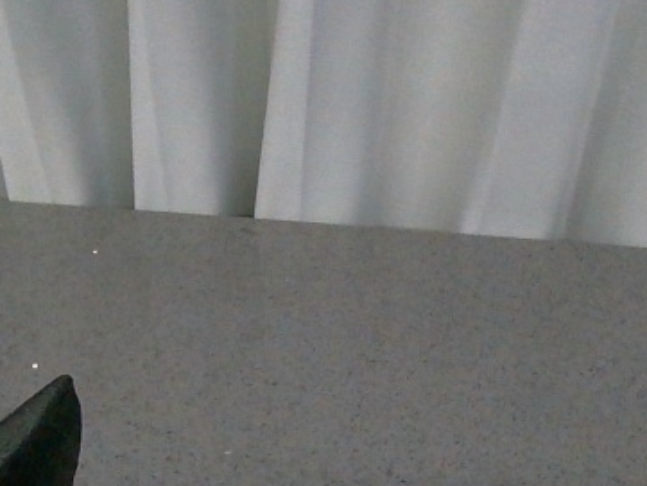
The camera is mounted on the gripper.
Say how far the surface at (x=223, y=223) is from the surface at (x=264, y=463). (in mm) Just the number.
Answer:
313
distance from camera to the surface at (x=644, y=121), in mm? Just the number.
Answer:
628
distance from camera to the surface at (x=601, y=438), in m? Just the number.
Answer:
0.469
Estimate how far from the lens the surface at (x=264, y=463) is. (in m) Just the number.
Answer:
0.439
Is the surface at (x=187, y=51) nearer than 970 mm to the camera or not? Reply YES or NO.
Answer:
YES
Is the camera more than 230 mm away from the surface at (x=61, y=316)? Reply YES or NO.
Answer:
YES
